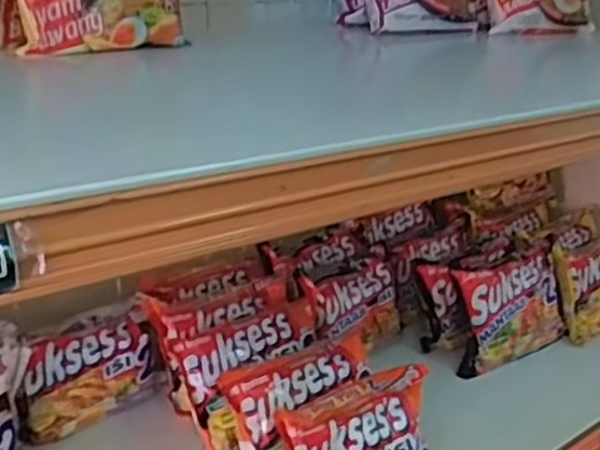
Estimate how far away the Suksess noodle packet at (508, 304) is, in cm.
86.3
